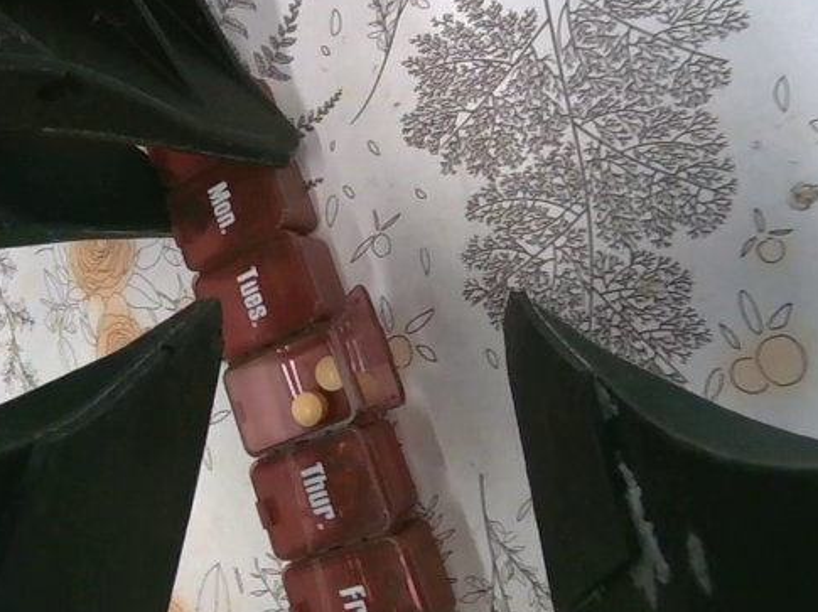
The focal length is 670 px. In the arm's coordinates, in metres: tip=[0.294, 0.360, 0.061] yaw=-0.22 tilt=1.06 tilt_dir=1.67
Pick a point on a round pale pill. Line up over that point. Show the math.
Round pale pill: at (307, 407)
Going straight down, the gripper lands at: (439, 310)
Offset right in the image ~ -0.029 m
Offset up in the image ~ -0.027 m
Image right, in the arm's axes = (cos(yaw), sin(yaw)) = (cos(-0.22), sin(-0.22)) = (0.976, -0.218)
Image up, in the arm's axes = (-sin(yaw), cos(yaw)) = (0.218, 0.976)
Move = offset right * image right + offset up * image up = -0.029 * (0.976, -0.218) + (-0.027) * (0.218, 0.976) = (-0.034, -0.020) m
Target = tip + move = (0.294, 0.360) + (-0.034, -0.020) = (0.260, 0.340) m
Distance to move = sqrt((-0.034)**2 + (-0.020)**2) = 0.039 m
Lined up already (within 0.02 m)? 0.039 >= 0.02, so no
